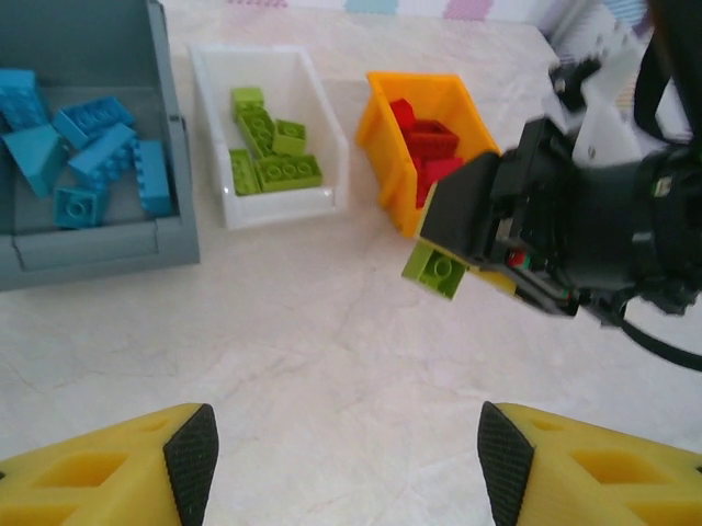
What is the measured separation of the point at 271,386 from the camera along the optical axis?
0.359 metres

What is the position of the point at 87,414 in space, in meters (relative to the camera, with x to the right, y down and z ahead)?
(-0.190, 0.111, 0.314)

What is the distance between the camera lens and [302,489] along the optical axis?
329mm

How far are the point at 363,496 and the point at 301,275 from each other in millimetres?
198

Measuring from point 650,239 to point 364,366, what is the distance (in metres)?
0.270

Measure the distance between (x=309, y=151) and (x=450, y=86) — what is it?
0.606ft

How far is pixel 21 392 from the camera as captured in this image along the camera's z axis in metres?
0.310

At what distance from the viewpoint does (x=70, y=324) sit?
0.339 meters

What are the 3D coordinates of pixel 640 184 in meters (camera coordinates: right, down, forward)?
(0.113, -0.031, 0.163)

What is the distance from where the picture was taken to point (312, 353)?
1.250ft

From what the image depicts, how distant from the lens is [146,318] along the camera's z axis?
14.07 inches

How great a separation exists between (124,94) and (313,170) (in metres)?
0.217

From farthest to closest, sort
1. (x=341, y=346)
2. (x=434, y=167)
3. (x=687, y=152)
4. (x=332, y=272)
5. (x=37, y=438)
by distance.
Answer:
1. (x=434, y=167)
2. (x=332, y=272)
3. (x=341, y=346)
4. (x=37, y=438)
5. (x=687, y=152)

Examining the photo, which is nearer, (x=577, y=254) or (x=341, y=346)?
(x=577, y=254)

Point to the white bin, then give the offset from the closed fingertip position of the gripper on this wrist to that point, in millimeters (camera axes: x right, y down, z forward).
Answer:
[287,206], offset (-54, -89, 309)

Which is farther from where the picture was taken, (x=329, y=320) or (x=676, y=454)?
(x=329, y=320)

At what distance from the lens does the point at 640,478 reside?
0.065 metres

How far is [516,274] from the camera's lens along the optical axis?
0.201 m
